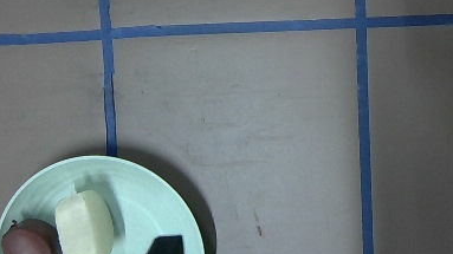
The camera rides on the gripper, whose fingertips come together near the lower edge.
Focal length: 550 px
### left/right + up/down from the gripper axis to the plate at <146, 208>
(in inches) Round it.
The alignment correction needed for the plate at <146, 208> in the tool frame is 7in to the left and 5in down.

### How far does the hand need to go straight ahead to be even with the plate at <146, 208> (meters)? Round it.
In the gripper's forward direction, the gap from the tips to the plate at <146, 208> measures 0.35m.

